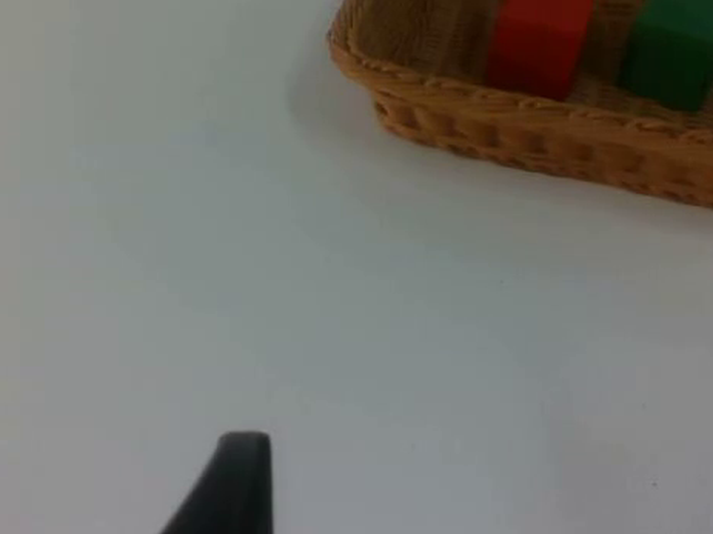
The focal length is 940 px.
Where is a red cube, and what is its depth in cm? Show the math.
Location: (539, 34)
Edges: (497, 23), (583, 44)
Apparent size = sqrt((583 - 497)^2 + (44 - 23)^2) = 89 px
Actual size: about 4.7 cm
Depth = focal length * actual size / apparent size = 940 * 4.7 / 89 = 49.6 cm
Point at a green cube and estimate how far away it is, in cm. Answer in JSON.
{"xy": [682, 33], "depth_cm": 50.8}
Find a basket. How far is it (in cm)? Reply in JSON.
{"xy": [408, 34], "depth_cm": 58.0}
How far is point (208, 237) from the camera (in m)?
0.507
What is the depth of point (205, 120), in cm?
56.6
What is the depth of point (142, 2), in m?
0.643
